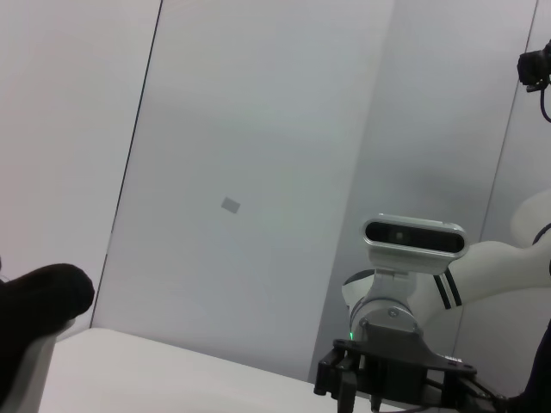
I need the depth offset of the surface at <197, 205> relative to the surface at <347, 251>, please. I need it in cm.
-42.9 centimeters

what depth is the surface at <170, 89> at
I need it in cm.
84.1 centimeters

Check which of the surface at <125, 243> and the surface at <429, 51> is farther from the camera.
the surface at <429, 51>

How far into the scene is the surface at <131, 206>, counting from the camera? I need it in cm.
84.6 centimeters

